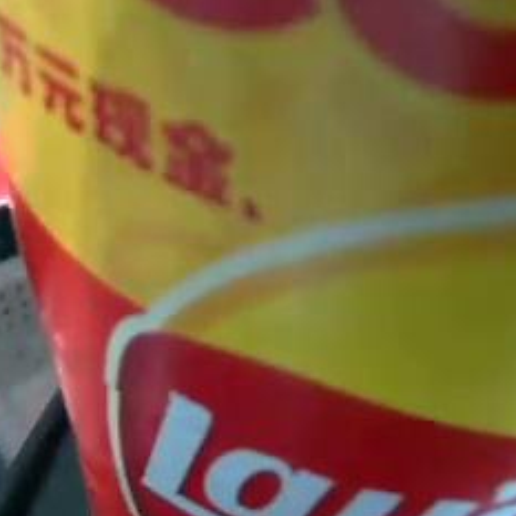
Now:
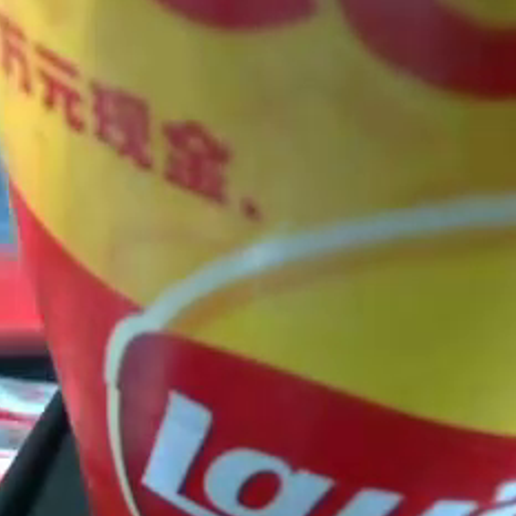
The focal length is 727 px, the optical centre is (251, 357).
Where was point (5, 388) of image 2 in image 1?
out of view
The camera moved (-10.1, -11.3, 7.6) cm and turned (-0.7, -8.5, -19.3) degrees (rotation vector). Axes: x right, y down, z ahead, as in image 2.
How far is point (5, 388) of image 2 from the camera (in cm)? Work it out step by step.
Match in image 1: out of view, so can't triangulate
Estimated depth: about 58.9 cm
